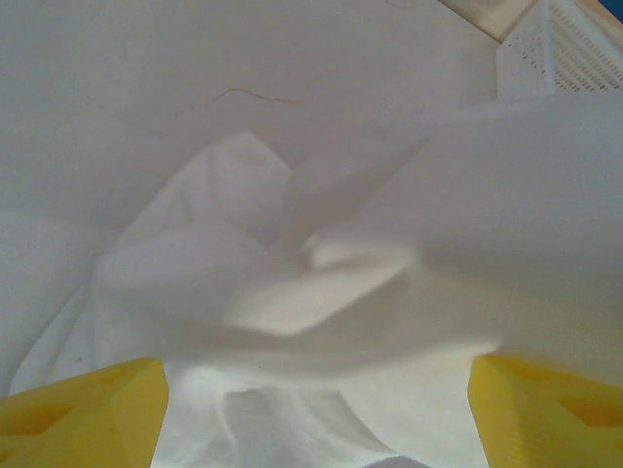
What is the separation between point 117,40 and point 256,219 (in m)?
0.182

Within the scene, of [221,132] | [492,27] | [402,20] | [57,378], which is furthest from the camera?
[492,27]

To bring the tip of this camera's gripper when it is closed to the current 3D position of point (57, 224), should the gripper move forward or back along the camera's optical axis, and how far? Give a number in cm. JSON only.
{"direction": "forward", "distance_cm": 15.9}

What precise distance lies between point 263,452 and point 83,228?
26.5cm

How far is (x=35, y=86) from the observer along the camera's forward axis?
0.266 metres

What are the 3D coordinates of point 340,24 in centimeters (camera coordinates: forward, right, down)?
(44.8, 3.3, -24.5)

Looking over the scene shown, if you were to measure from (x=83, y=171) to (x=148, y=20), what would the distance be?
0.148 meters

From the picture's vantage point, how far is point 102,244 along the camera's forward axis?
263mm

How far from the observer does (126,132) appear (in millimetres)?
291

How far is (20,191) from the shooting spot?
0.247m

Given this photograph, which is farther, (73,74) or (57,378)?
(73,74)

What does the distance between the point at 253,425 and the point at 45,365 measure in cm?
19.8

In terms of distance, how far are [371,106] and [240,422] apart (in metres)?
0.361

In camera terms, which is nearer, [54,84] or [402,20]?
[54,84]

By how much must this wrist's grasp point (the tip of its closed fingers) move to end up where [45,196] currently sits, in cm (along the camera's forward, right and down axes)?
(16.0, -18.0, -6.0)

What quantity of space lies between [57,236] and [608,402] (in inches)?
11.38

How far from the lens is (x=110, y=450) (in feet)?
0.233

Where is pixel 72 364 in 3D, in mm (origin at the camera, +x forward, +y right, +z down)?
(235, -149, 81)

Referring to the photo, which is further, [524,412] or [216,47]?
[216,47]

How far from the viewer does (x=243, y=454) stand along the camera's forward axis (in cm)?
36.7

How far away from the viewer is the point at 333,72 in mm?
423

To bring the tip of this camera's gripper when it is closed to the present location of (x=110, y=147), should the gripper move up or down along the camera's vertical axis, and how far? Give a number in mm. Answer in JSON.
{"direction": "up", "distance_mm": 98}

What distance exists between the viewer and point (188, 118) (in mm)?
320

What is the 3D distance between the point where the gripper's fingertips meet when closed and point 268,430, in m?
0.311

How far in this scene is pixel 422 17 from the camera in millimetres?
543

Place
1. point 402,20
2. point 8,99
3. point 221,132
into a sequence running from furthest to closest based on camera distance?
point 402,20 > point 221,132 > point 8,99

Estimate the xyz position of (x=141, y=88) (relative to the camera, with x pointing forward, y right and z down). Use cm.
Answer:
(30.5, -13.7, -11.6)
